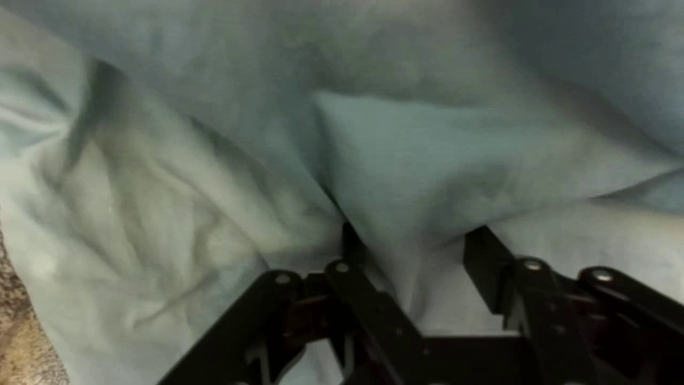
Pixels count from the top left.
the spot at (x=236, y=336) distance to camera: 9 centimeters
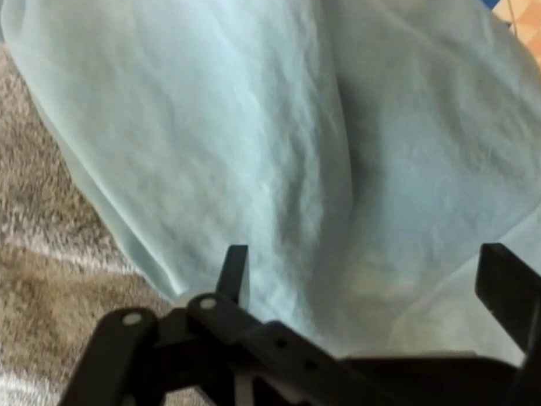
the spot at (x=213, y=166) distance to camera: 19 centimeters
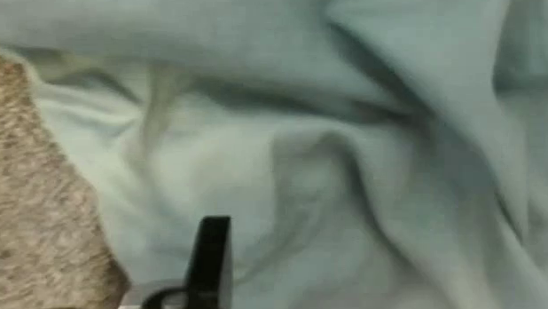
the spot at (x=38, y=178) distance to camera: 19 centimeters
